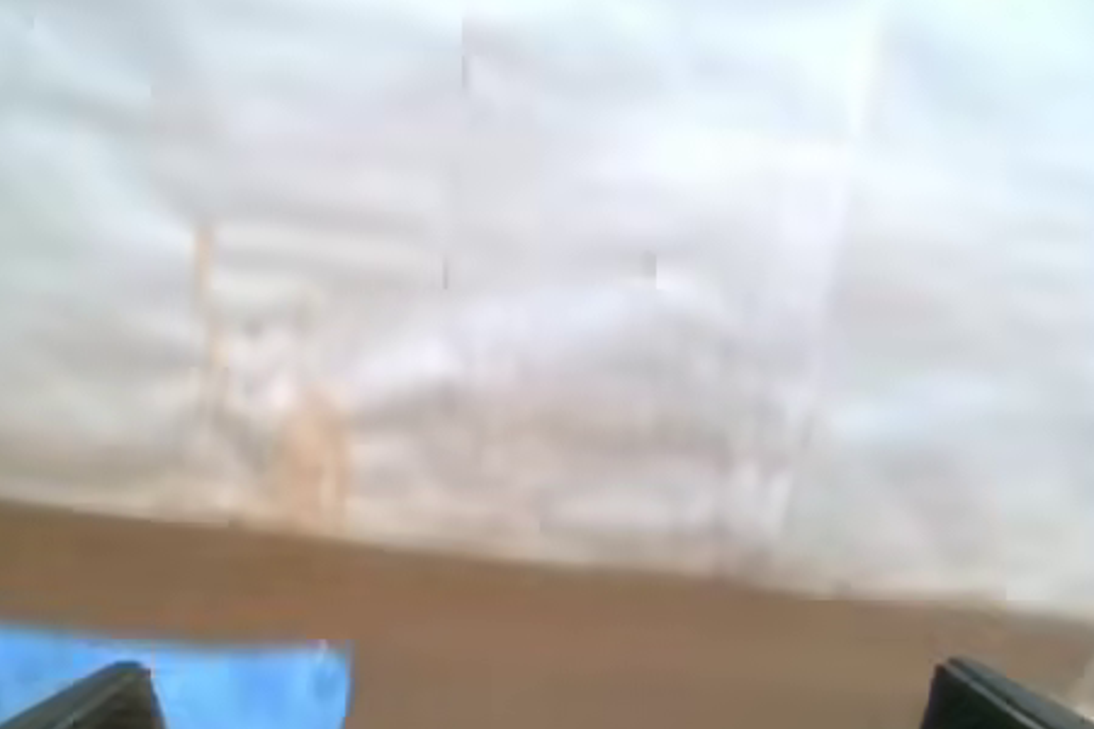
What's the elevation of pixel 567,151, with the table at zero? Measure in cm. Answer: roughly 32.0 centimeters
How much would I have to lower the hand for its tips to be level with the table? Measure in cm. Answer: roughly 23.6 centimeters
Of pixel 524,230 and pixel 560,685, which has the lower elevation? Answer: pixel 560,685
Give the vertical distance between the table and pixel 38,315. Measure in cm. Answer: roughly 14.7 centimeters
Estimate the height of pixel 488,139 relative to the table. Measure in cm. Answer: roughly 32.0 centimeters
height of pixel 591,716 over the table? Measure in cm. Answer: roughly 0.0 centimeters
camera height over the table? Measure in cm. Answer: roughly 29.8 centimeters
